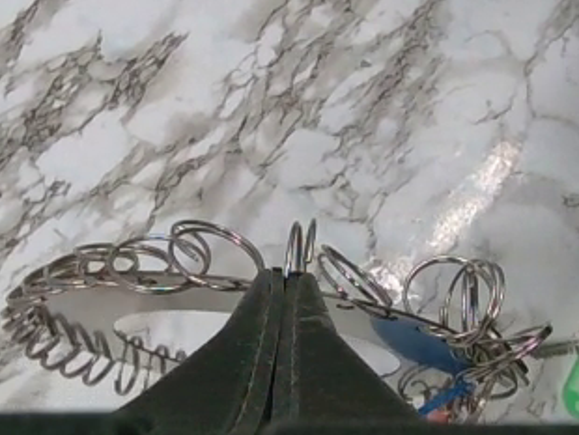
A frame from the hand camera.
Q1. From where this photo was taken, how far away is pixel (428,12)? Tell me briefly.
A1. From the lens, pixel (428,12) is about 46.9 cm away.

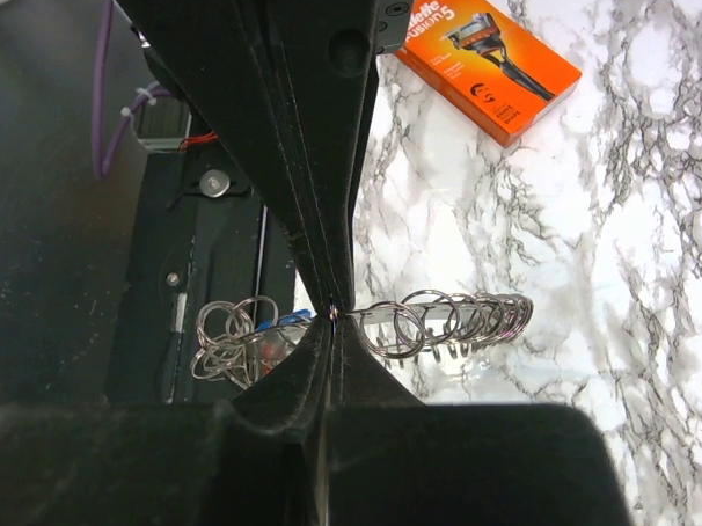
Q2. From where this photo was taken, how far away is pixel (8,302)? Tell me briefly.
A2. From the lens, pixel (8,302) is about 43.1 cm away.

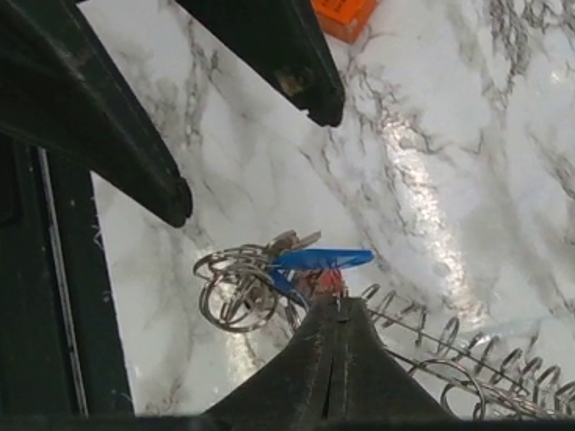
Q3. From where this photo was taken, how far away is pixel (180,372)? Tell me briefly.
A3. From the lens, pixel (180,372) is about 38.5 cm away.

